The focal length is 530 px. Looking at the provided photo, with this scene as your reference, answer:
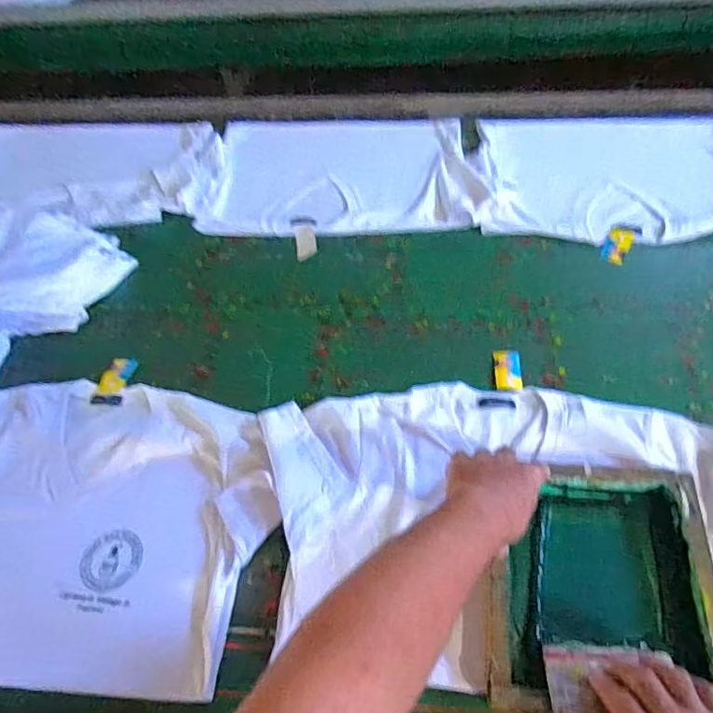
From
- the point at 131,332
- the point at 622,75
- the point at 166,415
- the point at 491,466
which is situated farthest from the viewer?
the point at 622,75

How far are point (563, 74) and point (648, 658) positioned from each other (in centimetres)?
166.7

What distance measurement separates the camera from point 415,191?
1.026 m

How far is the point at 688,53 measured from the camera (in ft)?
4.909

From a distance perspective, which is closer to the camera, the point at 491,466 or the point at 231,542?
the point at 491,466

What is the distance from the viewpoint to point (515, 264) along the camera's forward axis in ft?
2.910

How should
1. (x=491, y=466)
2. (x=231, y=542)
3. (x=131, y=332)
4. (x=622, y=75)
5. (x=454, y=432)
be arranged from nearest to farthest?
(x=491, y=466) < (x=231, y=542) < (x=454, y=432) < (x=131, y=332) < (x=622, y=75)

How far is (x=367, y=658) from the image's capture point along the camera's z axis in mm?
300

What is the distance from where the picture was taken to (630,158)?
1046 mm

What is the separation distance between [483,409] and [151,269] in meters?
0.639

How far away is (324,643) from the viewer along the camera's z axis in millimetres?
306

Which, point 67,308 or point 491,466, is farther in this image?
point 67,308

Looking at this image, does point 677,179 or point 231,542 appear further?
point 677,179

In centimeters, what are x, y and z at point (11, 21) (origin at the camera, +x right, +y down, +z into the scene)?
(-95.8, -93.1, 162.8)

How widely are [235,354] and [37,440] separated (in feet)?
0.977

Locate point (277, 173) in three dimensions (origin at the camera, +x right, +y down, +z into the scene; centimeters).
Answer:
(-15.7, -36.4, 110.8)

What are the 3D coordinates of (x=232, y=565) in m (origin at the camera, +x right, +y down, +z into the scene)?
(-0.148, 0.250, 0.626)

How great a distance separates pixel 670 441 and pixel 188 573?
0.628m

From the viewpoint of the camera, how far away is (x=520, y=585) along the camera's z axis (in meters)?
0.582

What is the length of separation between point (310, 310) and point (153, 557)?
43.1cm

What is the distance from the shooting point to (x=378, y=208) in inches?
39.76

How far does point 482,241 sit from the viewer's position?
93.1 cm

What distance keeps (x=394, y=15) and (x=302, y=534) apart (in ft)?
5.176
